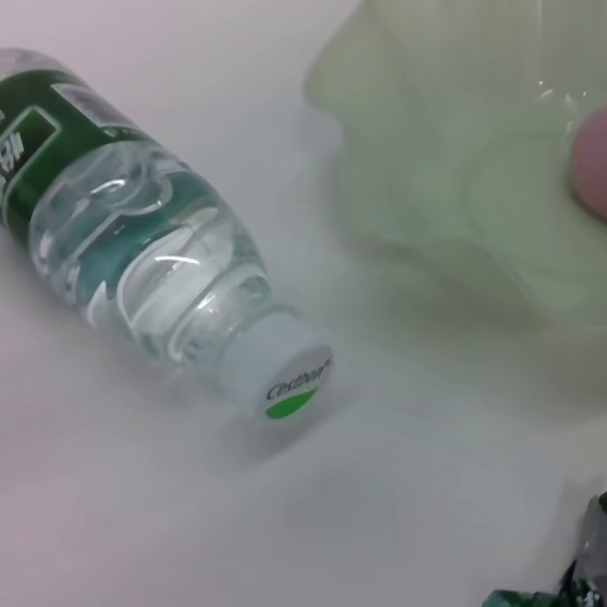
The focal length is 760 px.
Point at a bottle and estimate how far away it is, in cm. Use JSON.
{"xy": [141, 242], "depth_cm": 23.4}
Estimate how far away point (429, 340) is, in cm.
27.9
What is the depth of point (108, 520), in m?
0.229
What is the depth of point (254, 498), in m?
0.236
